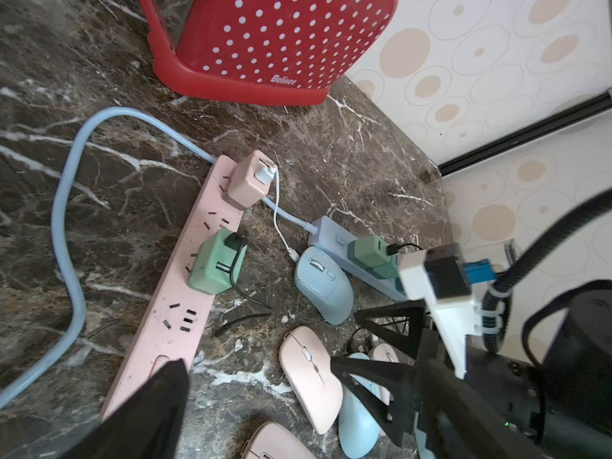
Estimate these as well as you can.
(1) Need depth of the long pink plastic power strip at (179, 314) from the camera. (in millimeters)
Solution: 203 millimeters
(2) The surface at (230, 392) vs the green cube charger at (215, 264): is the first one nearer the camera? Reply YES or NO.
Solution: NO
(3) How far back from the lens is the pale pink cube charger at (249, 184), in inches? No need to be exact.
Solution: 9 inches
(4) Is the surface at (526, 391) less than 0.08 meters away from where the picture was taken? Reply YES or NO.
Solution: NO
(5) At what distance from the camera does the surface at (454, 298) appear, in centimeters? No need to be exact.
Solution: 19 centimeters
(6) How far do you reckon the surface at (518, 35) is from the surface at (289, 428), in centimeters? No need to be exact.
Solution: 77 centimeters
